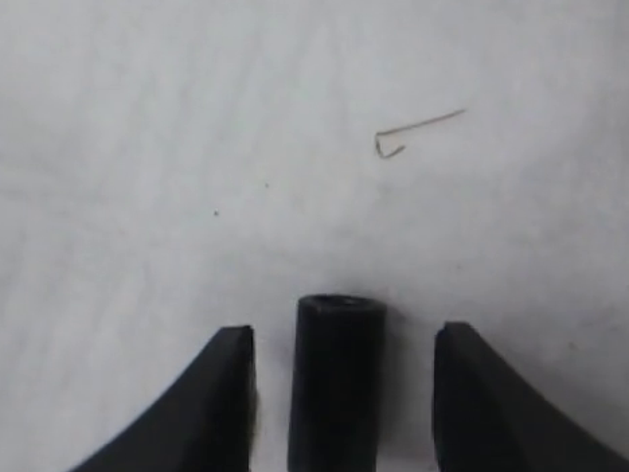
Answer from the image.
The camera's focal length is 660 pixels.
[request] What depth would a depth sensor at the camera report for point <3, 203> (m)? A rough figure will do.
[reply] Looking through the camera, point <3, 203> is about 0.16 m away.
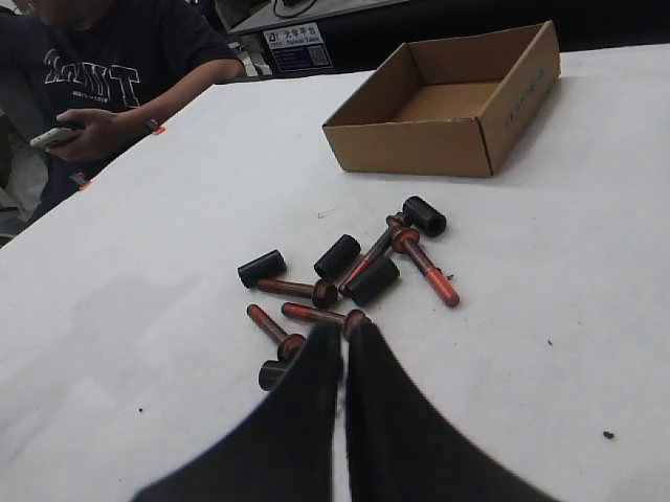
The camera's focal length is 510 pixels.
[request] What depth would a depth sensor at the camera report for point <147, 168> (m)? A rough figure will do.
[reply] Looking through the camera, point <147, 168> is about 0.74 m away.
